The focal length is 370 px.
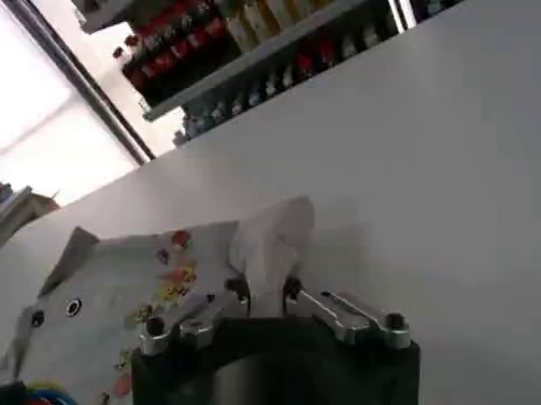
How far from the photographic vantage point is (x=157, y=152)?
2.246m

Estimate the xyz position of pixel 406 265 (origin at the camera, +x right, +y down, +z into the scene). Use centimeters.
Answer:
(7.0, 3.3, 19.2)

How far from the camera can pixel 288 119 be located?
0.425m

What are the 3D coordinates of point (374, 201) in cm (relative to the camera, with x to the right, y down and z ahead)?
(6.8, 0.0, 24.3)

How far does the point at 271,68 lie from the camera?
56.72 inches

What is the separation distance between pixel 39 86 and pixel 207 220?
92.17 inches

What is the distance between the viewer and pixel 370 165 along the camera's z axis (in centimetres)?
27.5

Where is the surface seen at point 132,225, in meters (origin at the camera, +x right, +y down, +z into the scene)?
(-0.168, 0.027, 0.435)

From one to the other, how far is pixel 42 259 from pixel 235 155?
0.345 metres

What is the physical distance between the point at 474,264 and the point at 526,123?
110 millimetres

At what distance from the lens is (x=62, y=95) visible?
214.4cm

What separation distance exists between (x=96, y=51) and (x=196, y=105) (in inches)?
32.27

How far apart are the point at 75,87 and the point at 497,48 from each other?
7.352 ft

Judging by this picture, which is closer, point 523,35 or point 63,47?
point 523,35

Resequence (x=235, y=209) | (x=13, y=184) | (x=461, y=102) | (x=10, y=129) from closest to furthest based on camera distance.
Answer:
(x=461, y=102) → (x=235, y=209) → (x=10, y=129) → (x=13, y=184)

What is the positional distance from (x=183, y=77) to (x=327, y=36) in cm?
53.0

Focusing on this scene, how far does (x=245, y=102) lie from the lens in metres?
1.365

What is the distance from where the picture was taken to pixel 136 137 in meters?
1.342

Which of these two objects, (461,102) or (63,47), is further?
(63,47)

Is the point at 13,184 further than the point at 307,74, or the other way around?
the point at 13,184

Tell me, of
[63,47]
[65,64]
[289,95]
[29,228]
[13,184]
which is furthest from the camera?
[13,184]

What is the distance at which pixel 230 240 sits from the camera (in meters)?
0.283

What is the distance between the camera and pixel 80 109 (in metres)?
2.186
